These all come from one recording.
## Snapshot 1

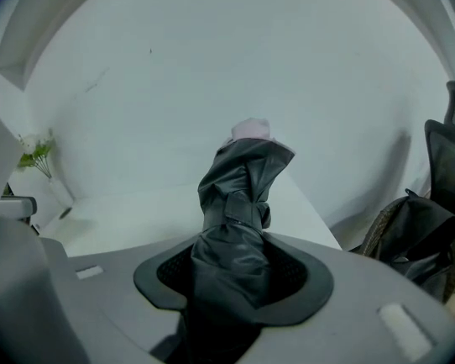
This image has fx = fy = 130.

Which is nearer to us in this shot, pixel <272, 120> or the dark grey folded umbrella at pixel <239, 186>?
The dark grey folded umbrella at pixel <239, 186>
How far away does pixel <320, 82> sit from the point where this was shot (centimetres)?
16.7 centimetres
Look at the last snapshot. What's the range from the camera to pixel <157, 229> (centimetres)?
18.8 centimetres
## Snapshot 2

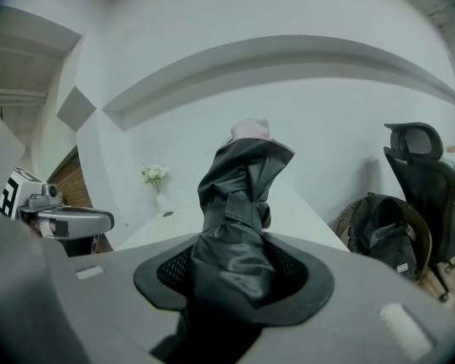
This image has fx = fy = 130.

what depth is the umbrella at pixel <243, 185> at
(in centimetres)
10.4 centimetres
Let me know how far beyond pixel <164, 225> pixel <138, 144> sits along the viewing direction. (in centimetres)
12.5 centimetres
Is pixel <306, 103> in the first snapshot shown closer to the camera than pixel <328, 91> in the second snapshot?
Yes
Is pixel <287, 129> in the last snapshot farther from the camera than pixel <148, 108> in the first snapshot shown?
Yes
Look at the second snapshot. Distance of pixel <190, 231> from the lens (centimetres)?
49.0 centimetres
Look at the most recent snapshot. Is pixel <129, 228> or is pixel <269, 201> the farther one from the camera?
Pixel <129, 228>
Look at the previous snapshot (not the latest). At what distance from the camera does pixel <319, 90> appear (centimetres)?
17.6 centimetres
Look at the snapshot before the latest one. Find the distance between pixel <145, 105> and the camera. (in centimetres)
19.6 centimetres
